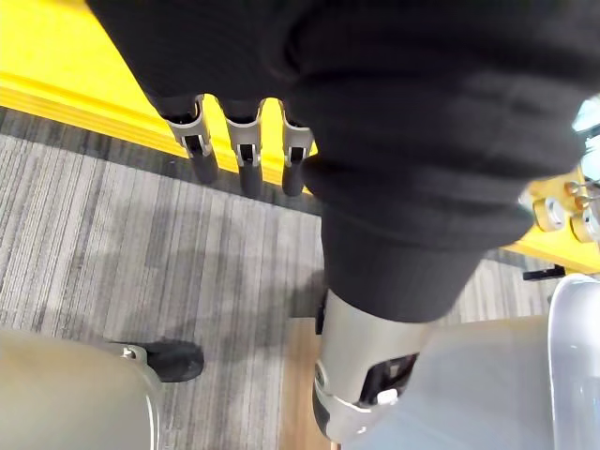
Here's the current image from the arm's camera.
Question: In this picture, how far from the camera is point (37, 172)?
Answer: roughly 50.8 centimetres

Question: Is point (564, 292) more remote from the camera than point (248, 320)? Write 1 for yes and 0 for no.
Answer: 0

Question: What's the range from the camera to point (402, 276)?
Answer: roughly 6.7 centimetres

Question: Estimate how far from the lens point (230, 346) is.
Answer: roughly 56.7 centimetres

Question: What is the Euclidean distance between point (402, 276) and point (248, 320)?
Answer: roughly 57.1 centimetres

